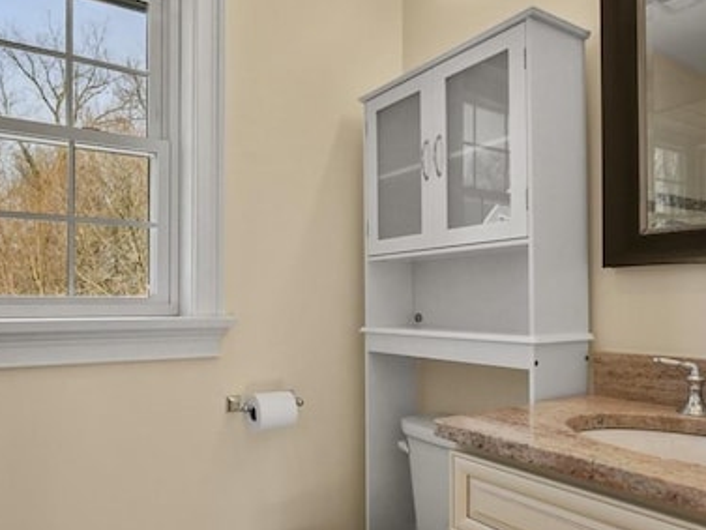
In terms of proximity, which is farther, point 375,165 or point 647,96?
point 375,165

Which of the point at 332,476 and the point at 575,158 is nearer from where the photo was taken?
the point at 575,158

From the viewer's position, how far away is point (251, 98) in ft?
5.73

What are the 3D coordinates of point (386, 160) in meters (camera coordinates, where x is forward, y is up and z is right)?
(1.85, 0.33, 0.10)

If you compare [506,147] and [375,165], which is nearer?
[506,147]

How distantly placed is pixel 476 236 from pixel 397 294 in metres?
0.48

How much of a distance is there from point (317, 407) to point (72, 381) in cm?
78

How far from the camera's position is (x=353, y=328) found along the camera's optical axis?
1.94 m

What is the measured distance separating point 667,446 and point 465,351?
508mm

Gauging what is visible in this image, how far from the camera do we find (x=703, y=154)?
133 centimetres

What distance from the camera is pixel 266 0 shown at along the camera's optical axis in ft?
5.91

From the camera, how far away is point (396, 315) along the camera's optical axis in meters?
1.94

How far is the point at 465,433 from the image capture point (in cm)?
106

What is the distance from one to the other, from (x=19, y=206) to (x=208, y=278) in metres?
0.54

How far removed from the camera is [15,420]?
4.22ft

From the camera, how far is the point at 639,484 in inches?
31.6

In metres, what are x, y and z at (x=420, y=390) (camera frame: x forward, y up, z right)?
(1.98, -0.44, 0.23)

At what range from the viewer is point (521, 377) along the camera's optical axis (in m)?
1.67

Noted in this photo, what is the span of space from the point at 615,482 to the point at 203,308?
44.2 inches

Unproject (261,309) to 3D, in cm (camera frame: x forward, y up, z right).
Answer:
(172, -14, -29)

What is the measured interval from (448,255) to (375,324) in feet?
1.08
